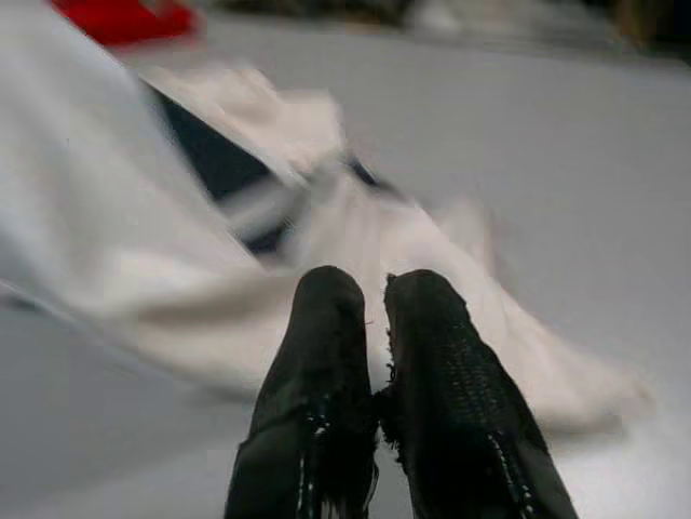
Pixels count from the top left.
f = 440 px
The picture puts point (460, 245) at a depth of 24.3 cm.
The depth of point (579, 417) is 17.3 cm.
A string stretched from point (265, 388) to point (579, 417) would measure 15.6 cm.
